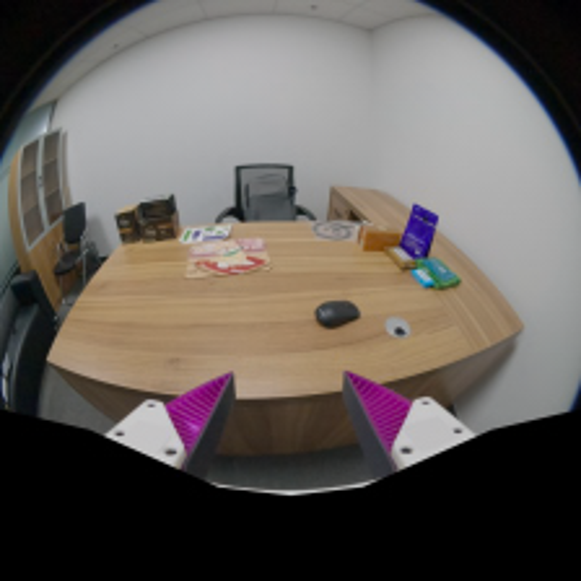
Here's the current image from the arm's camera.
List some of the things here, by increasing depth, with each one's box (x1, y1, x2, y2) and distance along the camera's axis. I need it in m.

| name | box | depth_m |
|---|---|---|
| black computer mouse | [314, 301, 361, 329] | 0.488 |
| green snack packet | [415, 257, 462, 288] | 0.637 |
| dark cardboard box | [137, 195, 176, 220] | 0.696 |
| dark cardboard box | [114, 205, 137, 231] | 0.699 |
| purple snack bag | [399, 205, 438, 259] | 0.701 |
| dark cardboard box | [119, 228, 140, 244] | 0.741 |
| orange box | [358, 226, 402, 252] | 0.750 |
| dark cardboard box | [140, 213, 179, 241] | 0.756 |
| black office chair | [215, 163, 316, 223] | 1.398 |
| wooden cabinet | [327, 187, 366, 220] | 1.472 |

